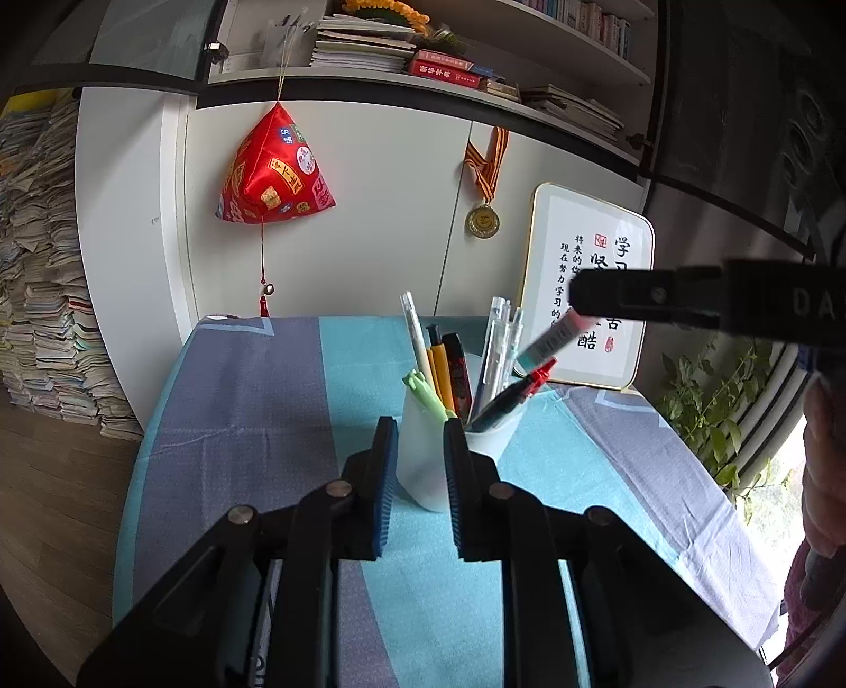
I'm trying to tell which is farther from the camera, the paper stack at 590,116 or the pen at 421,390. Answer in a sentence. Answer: It's the paper stack.
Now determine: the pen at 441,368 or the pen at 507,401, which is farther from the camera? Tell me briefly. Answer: The pen at 441,368, by depth.
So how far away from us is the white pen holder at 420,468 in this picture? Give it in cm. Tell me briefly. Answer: Around 20.0 centimetres.
